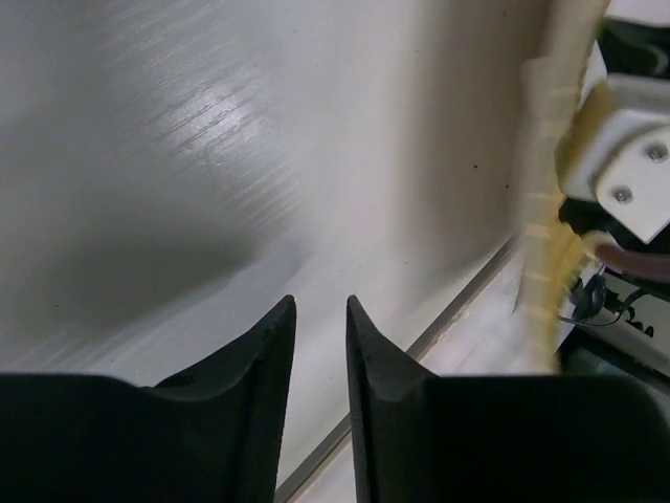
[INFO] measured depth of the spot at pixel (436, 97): 19 centimeters
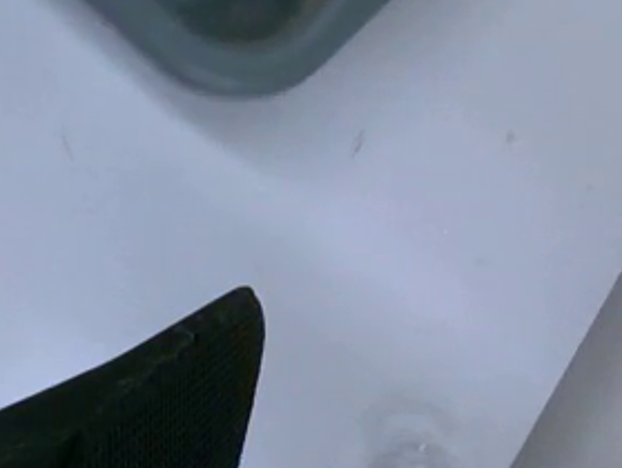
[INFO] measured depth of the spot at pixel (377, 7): 36 centimeters
